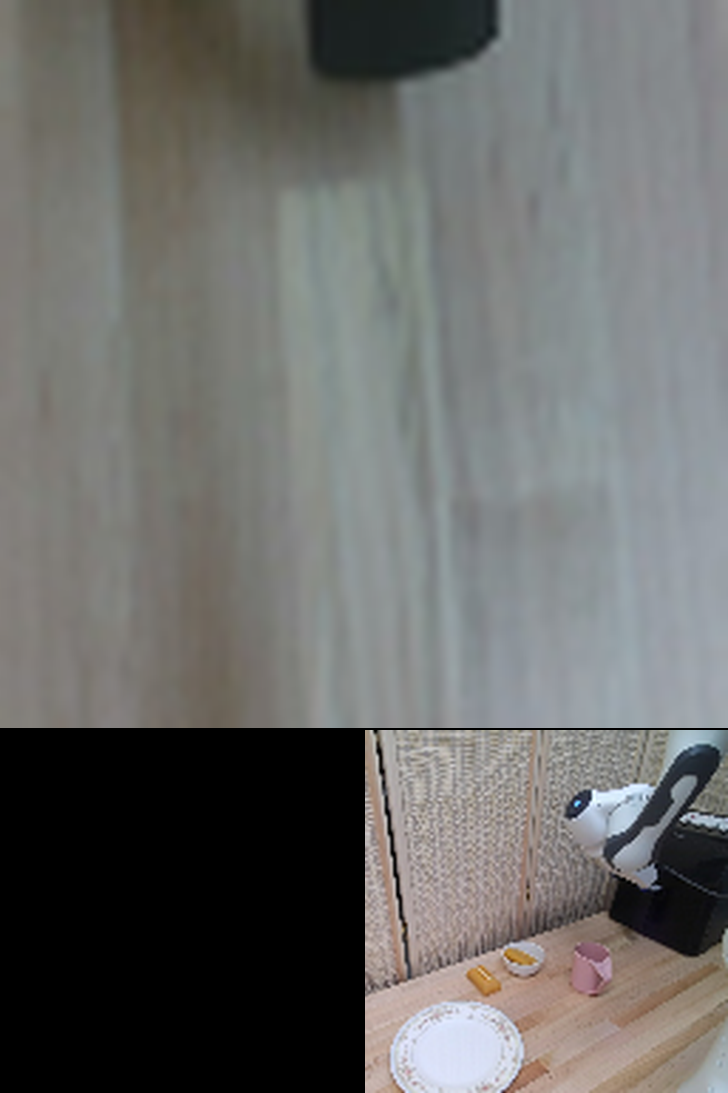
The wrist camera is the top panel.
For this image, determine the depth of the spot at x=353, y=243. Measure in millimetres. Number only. 263
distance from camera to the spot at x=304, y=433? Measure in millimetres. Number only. 258
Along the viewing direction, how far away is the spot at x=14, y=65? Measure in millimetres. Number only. 270
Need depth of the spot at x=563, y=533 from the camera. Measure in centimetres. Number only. 25
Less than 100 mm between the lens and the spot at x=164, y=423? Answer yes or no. No
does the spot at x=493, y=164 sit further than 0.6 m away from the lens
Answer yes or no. No
